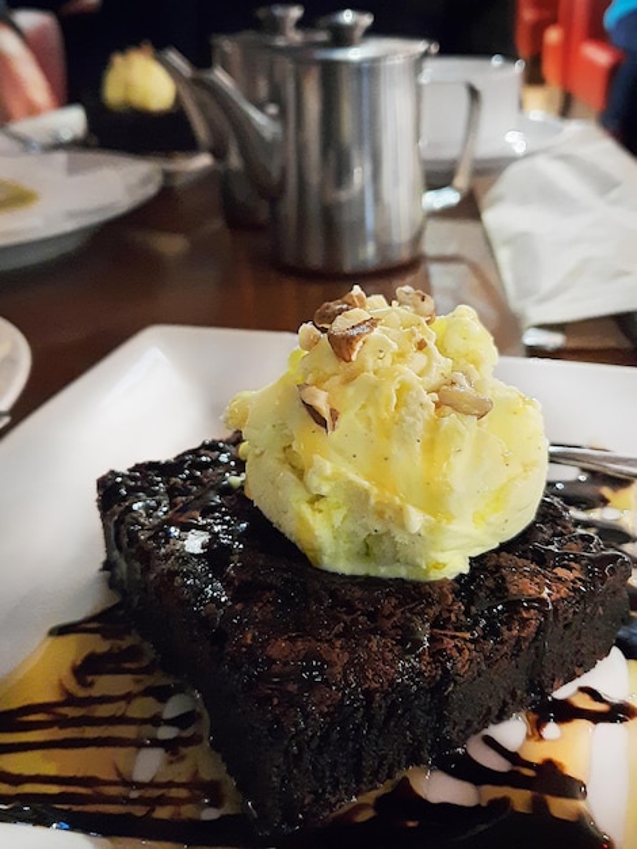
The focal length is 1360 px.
Query: Which is the more distant of the white saucer seen at 504,145 and the teapot lid seen at 357,41? Return JSON.
Result: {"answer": "white saucer"}
Query: Which is the more distant of the spot at pixel 495,501 and the white cup? Return JSON.
Result: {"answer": "white cup"}
Query: Which is the more distant of the spot at pixel 334,374 and the stainless steel teapot seen at 340,148? Return JSON.
Result: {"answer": "stainless steel teapot seen at 340,148"}
Query: Which is the more distant of the spot at pixel 575,662 and the spot at pixel 8,267? Return JSON.
Result: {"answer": "spot at pixel 8,267"}
Query: How long would a straight line from the white saucer seen at 504,145 to the spot at pixel 8,267 be? Report lengths in cm. Return JSON.
Result: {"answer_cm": 30.6}
Query: What is the Euclidean distance between the white cup seen at 457,102 and the stainless steel teapot seen at 340,148? Report lengths in cm. Return JSON.
Result: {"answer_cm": 15.4}
